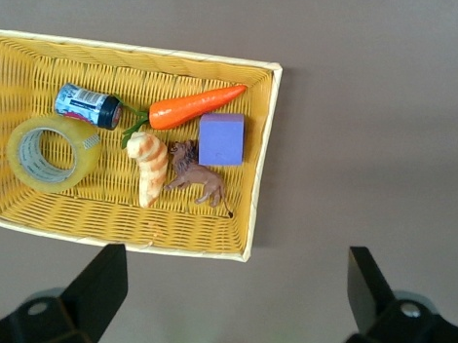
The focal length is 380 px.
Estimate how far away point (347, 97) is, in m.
0.570
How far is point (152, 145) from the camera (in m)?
0.517
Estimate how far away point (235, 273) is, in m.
0.627
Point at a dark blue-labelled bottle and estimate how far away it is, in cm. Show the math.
Position in the image: (88, 106)
Endpoints: (83, 120), (92, 92)
Apparent size = sqrt((92 - 83)^2 + (120 - 92)^2) = 29 px
Actual size: about 4.0 cm
Distance = focal length * actual size / apparent size = 380 * 4.0 / 29 = 52.4 cm
